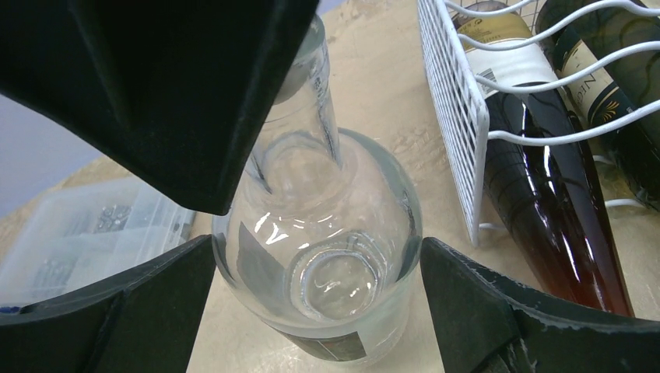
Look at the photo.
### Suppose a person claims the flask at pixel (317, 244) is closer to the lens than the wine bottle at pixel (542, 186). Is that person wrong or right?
right

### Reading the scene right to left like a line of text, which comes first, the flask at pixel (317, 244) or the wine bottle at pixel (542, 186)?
the wine bottle

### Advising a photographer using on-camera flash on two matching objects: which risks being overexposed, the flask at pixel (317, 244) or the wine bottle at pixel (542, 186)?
the flask

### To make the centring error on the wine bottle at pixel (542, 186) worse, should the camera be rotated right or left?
left

